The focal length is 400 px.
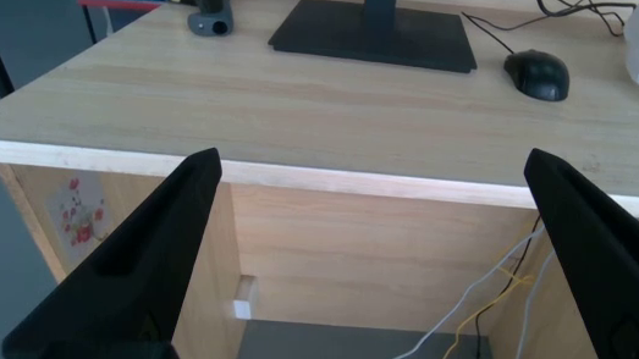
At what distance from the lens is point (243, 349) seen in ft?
3.799

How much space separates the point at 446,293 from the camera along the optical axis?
1.079 meters

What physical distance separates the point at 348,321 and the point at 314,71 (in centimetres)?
97.2

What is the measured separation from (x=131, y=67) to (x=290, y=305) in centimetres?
92.8

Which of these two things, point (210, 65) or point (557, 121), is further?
point (210, 65)

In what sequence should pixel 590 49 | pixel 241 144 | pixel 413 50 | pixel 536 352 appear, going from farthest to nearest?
pixel 536 352
pixel 590 49
pixel 413 50
pixel 241 144

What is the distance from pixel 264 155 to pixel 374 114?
0.351 ft

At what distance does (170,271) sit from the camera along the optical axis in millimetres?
93

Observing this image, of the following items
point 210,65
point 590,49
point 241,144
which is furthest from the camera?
point 590,49

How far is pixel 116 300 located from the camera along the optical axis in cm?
7.4

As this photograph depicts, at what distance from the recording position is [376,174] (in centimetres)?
26.5

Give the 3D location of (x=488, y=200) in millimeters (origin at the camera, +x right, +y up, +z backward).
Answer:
(115, -15, -264)

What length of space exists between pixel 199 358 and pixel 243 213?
0.317 meters

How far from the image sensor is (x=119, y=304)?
73mm

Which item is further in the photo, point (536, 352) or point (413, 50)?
point (536, 352)

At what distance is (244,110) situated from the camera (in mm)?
328

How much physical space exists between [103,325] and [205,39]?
434 mm

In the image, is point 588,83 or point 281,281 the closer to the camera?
point 588,83

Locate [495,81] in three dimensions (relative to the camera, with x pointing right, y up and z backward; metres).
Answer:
(0.186, 0.103, -0.408)

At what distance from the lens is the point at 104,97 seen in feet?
1.107

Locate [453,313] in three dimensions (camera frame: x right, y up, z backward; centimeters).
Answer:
(38.6, -38.3, -111.2)

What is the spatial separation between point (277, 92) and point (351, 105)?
0.067 metres

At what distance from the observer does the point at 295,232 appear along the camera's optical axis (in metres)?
0.981
